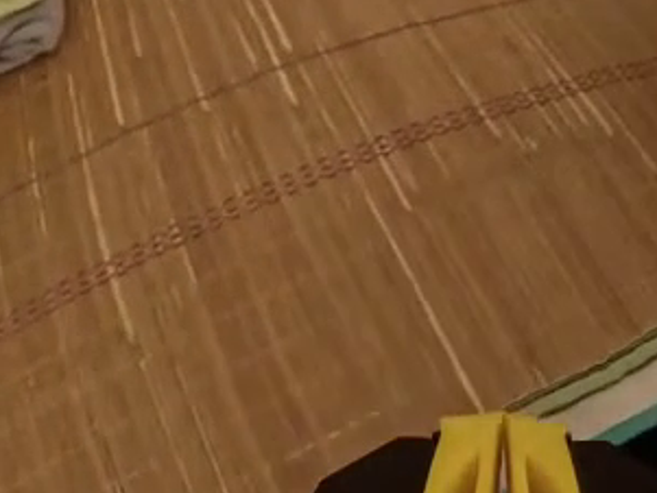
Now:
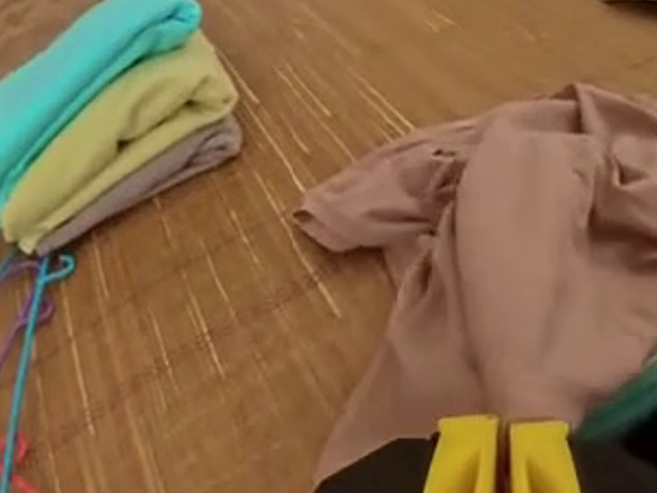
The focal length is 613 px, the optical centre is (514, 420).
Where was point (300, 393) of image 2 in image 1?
[75, 451]
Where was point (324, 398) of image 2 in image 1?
[102, 464]
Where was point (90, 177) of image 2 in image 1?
out of view
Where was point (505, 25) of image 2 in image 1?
out of view
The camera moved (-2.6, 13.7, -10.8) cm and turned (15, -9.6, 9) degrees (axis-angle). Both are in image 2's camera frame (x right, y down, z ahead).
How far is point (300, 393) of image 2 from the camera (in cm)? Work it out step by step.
Same point in image 1: (75, 451)
Lens distortion: too large to triangulate
Estimated depth ≈ 38.9 cm
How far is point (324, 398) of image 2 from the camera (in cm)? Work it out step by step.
Same point in image 1: (102, 464)
Lens distortion: too large to triangulate
Estimated depth ≈ 38.6 cm
